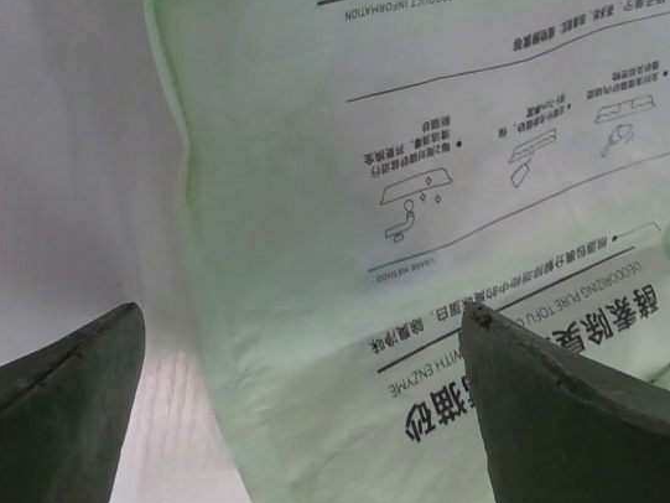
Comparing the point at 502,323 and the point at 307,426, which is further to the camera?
the point at 307,426

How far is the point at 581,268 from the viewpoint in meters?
0.211

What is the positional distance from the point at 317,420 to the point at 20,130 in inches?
4.76

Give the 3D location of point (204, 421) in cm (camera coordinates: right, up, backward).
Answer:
(-4.2, -5.5, -16.8)

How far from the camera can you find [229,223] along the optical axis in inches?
5.72

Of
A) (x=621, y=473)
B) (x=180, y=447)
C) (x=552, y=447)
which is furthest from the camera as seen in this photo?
(x=180, y=447)

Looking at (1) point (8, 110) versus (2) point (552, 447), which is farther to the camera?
(1) point (8, 110)

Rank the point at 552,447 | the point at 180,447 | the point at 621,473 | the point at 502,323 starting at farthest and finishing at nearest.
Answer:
the point at 180,447 → the point at 502,323 → the point at 552,447 → the point at 621,473

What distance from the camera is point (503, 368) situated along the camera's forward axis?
119 millimetres

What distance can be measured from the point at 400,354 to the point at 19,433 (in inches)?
4.88

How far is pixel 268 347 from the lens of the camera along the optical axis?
162 millimetres

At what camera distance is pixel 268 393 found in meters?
0.165

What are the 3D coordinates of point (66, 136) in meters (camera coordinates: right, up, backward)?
(-0.070, 0.030, -0.135)

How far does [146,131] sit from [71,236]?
35 mm

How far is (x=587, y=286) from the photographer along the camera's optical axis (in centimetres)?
21.3

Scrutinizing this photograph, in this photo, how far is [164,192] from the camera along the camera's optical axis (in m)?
0.149

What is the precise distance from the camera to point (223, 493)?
17.6 cm

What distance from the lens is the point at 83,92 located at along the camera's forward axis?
13.5 cm

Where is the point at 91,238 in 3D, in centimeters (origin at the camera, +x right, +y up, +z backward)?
(-6.7, 0.4, -14.3)

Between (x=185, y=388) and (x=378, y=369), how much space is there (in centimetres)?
6.3

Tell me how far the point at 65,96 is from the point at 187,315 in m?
0.069
